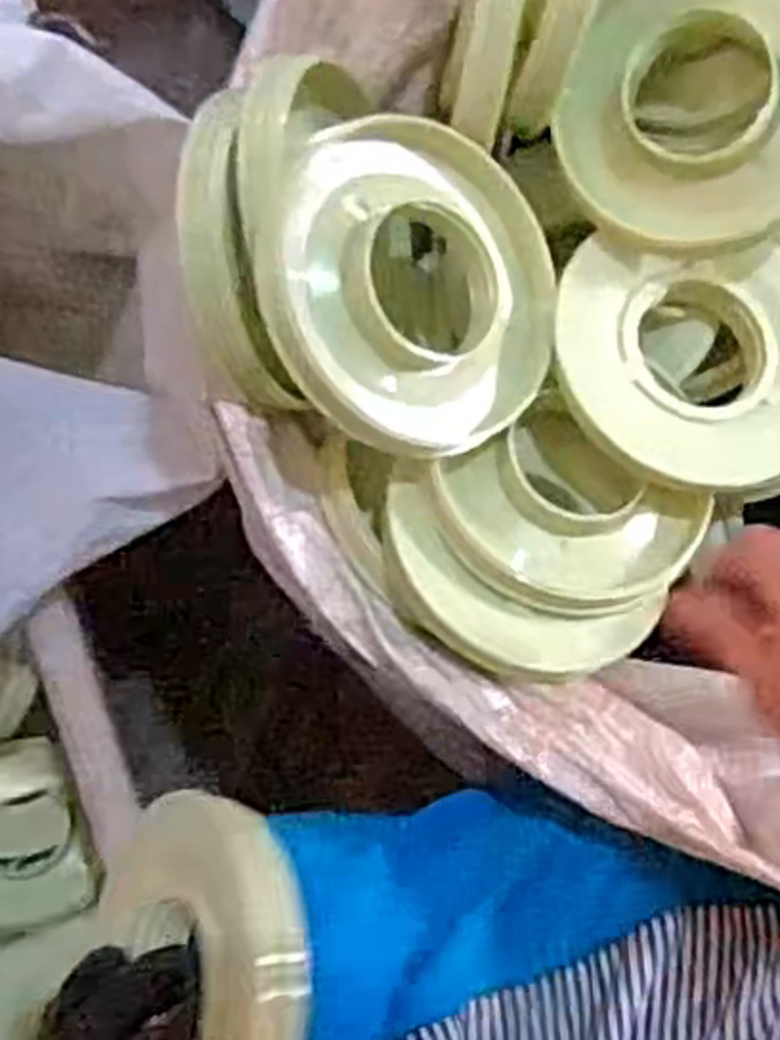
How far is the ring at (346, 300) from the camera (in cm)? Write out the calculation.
Opposite edges: (406, 115), (406, 457)
True span ≈ 13.8 cm
Span in the image = 457 − 115 = 342 px
Focal length ≈ 1160 px
Depth = focal length × true span ÷ span in the image = 1160 × 13.8 ÷ 342 = 46.8 cm
